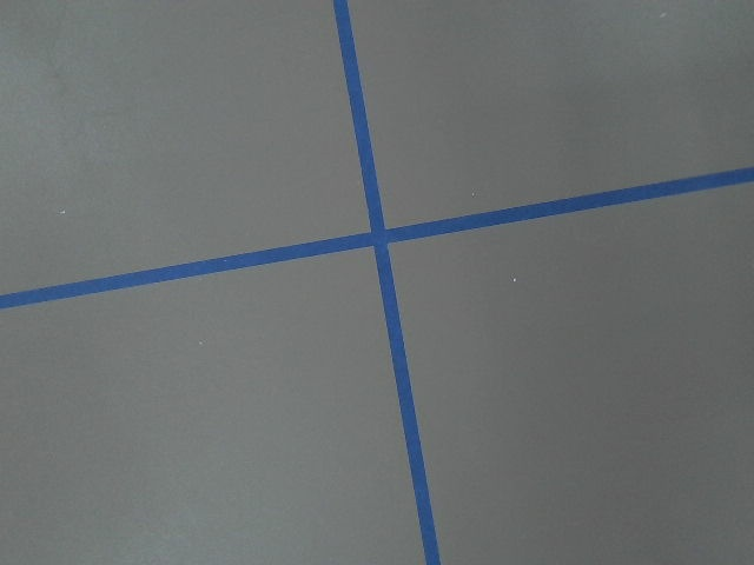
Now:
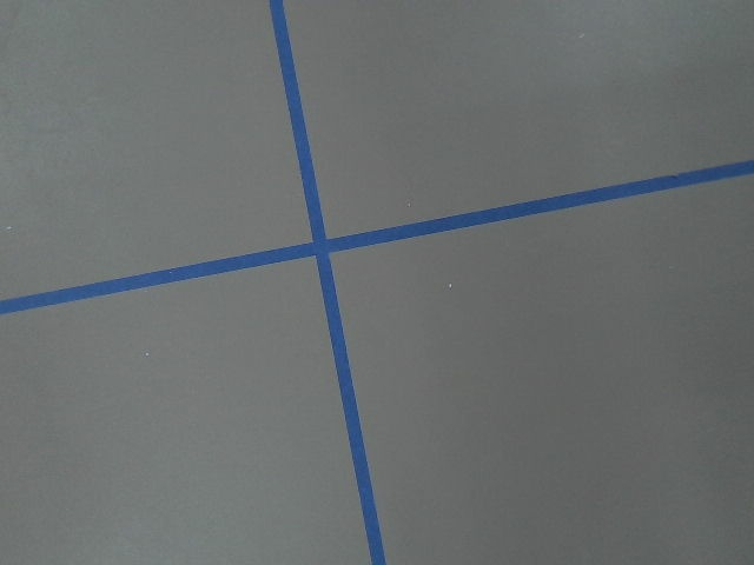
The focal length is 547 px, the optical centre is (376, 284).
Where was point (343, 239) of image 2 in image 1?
[402, 229]
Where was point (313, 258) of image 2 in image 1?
[371, 248]
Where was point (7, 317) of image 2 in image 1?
[61, 302]
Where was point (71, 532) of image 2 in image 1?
[123, 520]
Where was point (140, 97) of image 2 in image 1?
[196, 78]
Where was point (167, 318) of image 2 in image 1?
[221, 307]
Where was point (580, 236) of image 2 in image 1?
[655, 230]
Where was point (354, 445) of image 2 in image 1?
[409, 442]
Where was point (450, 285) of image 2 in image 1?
[514, 279]
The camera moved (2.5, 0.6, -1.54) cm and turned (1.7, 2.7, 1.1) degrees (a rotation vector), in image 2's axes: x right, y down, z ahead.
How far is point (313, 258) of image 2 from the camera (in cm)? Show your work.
Same point in image 1: (371, 248)
Lens distortion: small
Corrected for the turn = (371, 248) rotated by (-1.7, -2.7, -1.1) degrees = (345, 265)
Parallax in x = 345 − 313 = 32 px
Pixels from centre = 345 − 376 = -31 px
Depth = (focal length × move right − pixels from centre × move ahead) ÷ parallax = (547 × 2.5 − (-31) × (-1.54)) ÷ 32 = (1367.5 − 47.74) ÷ 32 = 1319.76 ÷ 32 = 41.2 cm
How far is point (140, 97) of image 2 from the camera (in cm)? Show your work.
Same point in image 1: (196, 78)
Lens distortion: small
Corrected for the turn = (196, 78) rotated by (-1.7, -2.7, -1.1) degrees = (165, 97)
Parallax in x = 165 − 140 = 25 px
Pixels from centre = 165 − 376 = -211 px
Depth = (focal length × move right − pixels from centre × move ahead) ÷ parallax = (547 × 2.5 − (-211) × (-1.54)) ÷ 25 = (1367.5 − 324.94) ÷ 25 = 1042.56 ÷ 25 = 41.7 cm
